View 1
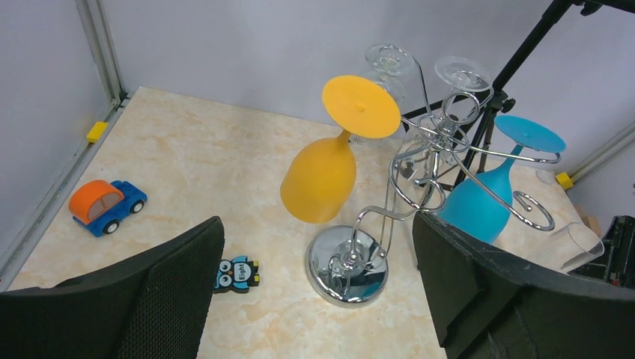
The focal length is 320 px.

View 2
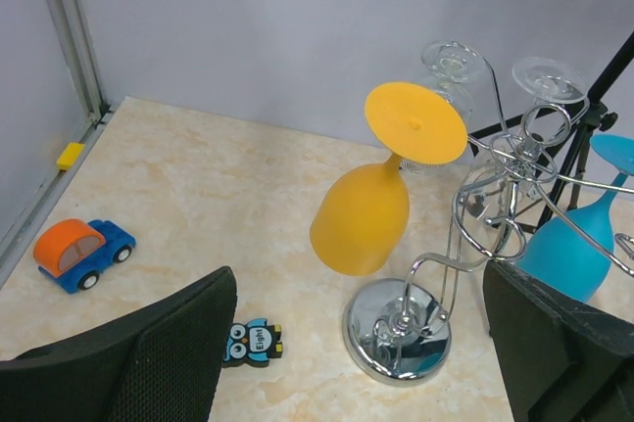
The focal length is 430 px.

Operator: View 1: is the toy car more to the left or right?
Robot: left
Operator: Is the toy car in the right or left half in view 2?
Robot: left
